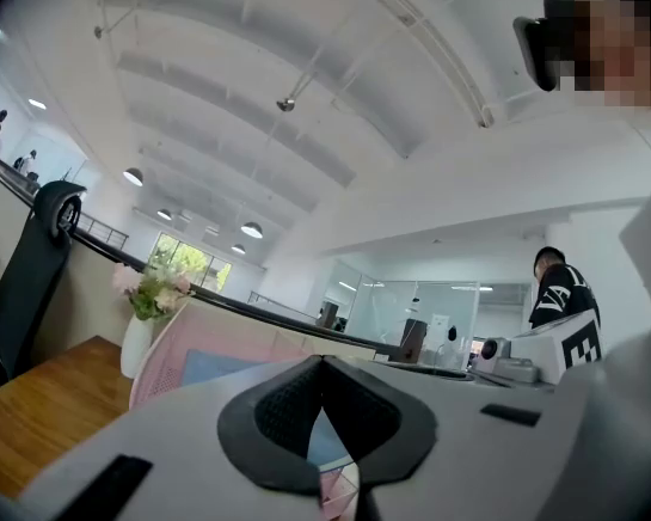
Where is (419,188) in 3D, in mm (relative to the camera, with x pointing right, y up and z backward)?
(1144, 883, -1979)

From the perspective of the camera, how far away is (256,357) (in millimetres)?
390

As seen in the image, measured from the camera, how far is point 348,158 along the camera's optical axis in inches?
116.67

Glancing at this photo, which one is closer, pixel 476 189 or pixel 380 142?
pixel 476 189

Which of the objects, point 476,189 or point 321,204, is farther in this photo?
point 321,204

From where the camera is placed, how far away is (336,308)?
258.0 centimetres

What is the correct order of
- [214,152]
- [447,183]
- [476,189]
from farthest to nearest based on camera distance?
[214,152]
[447,183]
[476,189]

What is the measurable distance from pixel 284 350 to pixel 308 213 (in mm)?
4558

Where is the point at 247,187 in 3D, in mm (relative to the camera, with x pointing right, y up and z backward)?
(-1999, 1920, -4284)

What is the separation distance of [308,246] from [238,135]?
9.008ft

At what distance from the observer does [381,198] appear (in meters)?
2.518

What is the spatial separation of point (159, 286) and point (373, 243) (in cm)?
232.4

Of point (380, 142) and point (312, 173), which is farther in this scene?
point (312, 173)

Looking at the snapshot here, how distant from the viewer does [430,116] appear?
1751mm

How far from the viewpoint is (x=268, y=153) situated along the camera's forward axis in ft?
10.874

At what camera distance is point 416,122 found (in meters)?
1.918

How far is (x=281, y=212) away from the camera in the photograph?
16.365 ft

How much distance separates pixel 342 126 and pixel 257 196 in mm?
3036

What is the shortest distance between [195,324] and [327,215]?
3609mm

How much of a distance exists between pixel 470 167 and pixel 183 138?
5.360m

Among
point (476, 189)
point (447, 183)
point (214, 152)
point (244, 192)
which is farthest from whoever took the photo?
point (244, 192)

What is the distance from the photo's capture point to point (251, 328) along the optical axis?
1.330ft

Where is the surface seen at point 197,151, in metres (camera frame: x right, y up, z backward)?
(-2.953, 2.581, -3.314)
